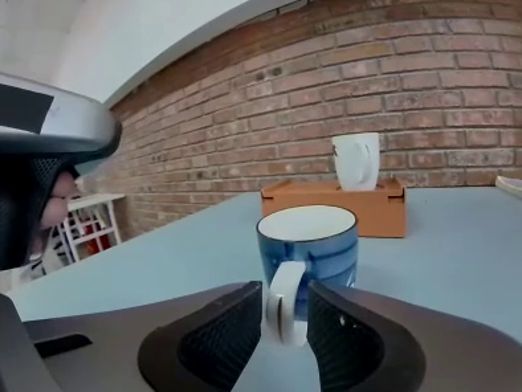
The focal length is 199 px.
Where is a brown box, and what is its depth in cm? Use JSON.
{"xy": [382, 212], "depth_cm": 27.0}
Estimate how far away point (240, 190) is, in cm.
82.6
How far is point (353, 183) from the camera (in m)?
0.300
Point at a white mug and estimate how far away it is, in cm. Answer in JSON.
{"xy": [357, 160], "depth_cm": 28.3}
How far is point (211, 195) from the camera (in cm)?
90.8
